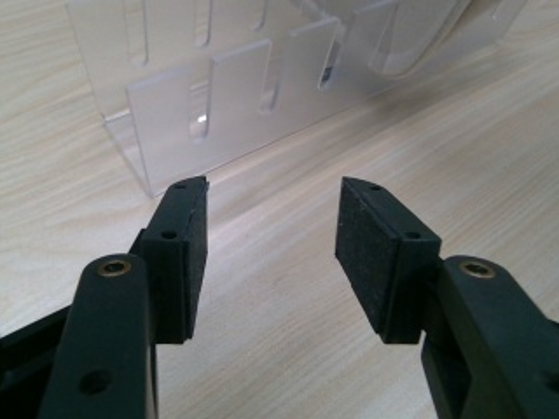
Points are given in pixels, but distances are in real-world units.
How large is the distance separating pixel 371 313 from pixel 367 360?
0.256ft

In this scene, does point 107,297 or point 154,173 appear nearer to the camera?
point 107,297

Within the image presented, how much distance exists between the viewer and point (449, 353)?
76mm

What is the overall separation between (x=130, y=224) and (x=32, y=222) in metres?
0.05

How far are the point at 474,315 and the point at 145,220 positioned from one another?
0.499ft

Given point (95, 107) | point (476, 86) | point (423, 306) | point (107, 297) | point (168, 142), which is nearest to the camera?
point (107, 297)

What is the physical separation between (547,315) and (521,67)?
0.660 feet

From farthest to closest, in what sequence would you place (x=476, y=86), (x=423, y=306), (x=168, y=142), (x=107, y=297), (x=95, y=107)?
(x=476, y=86) → (x=95, y=107) → (x=168, y=142) → (x=423, y=306) → (x=107, y=297)

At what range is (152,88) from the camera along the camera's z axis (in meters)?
0.14

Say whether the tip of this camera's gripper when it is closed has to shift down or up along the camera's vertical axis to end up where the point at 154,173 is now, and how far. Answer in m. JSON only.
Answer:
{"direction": "up", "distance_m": 0.019}

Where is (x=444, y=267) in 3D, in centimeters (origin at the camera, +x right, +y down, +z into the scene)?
(3.2, 1.2, 7.7)

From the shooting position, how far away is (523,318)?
6.4cm

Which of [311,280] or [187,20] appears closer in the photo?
[311,280]

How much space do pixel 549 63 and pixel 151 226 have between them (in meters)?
0.34

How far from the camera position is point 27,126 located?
0.20 meters

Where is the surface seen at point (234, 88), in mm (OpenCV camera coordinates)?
(-20, -53, 164)

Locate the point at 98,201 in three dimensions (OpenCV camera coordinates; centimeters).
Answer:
(-9.1, -0.4, 18.4)

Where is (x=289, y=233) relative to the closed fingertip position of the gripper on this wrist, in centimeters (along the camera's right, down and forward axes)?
(0.4, 1.0, 7.7)

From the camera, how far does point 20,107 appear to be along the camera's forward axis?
8.33 inches

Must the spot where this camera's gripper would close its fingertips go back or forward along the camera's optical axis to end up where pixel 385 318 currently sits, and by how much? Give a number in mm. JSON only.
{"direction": "back", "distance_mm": 25}

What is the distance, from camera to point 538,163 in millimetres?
240

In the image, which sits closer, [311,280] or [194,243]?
[194,243]

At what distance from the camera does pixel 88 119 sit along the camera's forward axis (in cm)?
21.3

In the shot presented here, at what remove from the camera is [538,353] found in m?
0.06

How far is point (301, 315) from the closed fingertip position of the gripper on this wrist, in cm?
7.0

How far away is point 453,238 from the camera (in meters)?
0.20

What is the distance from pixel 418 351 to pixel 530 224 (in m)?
0.10
